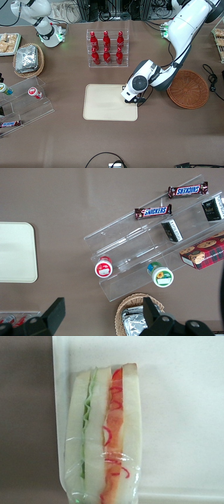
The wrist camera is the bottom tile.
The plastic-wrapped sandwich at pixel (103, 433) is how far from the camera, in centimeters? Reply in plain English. Around 13.8 centimeters.
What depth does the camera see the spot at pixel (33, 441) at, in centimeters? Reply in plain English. That's 22.9 centimeters.
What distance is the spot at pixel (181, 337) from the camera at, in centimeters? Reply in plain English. Roughly 19.0 centimeters from the viewpoint.
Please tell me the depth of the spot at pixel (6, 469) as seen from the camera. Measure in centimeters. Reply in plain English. I'd estimate 24.2 centimeters.
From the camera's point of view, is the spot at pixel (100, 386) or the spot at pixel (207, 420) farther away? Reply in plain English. The spot at pixel (207, 420) is further.
